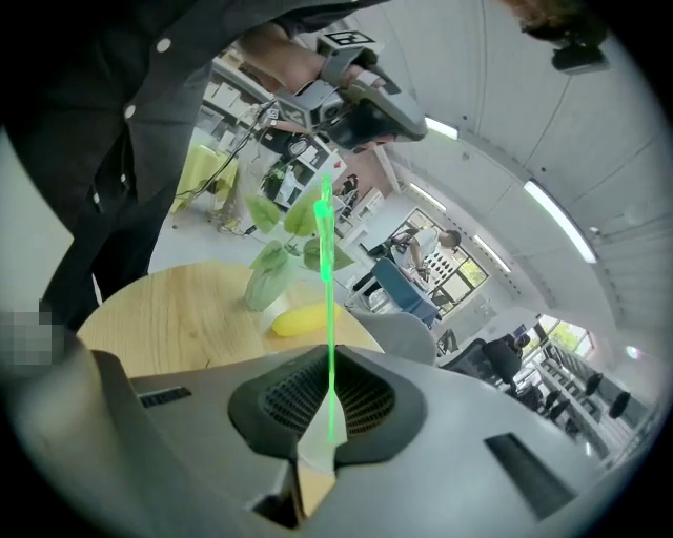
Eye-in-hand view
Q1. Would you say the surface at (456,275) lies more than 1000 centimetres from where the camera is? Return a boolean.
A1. False

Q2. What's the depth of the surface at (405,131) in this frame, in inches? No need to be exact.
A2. 6 inches

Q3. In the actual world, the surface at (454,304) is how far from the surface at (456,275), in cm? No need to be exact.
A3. 94 centimetres

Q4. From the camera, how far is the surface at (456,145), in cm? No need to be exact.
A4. 181 centimetres

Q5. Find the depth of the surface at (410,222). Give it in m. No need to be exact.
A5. 5.32 metres

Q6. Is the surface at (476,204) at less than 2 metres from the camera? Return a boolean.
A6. False

